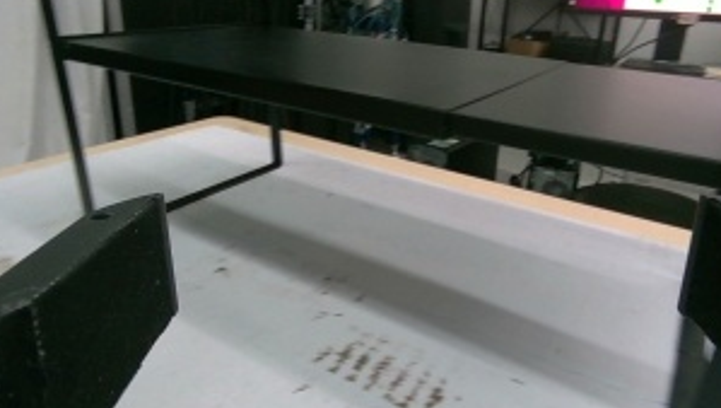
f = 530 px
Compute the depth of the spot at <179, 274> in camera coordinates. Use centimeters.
That's 37.0 centimeters.

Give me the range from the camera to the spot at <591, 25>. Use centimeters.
About 287.4 centimeters from the camera.

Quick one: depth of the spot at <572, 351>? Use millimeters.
The spot at <572, 351> sits about 304 millimeters away.

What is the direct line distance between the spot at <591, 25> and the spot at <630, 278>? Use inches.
I'd say 115.6 inches.

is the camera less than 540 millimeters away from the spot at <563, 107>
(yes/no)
Yes.

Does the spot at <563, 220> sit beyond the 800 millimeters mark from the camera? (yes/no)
No.

